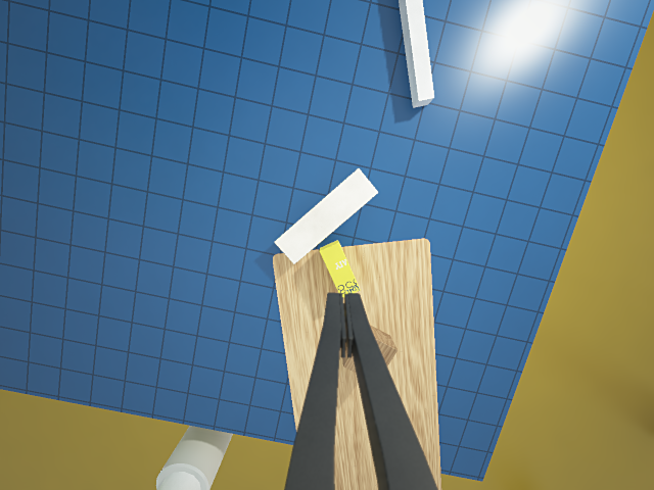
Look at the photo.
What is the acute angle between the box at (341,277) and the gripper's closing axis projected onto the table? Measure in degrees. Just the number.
64

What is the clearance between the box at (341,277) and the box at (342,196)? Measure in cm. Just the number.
0.8

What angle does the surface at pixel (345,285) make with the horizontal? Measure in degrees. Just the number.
0

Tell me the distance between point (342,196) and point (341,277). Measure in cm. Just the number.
11.5

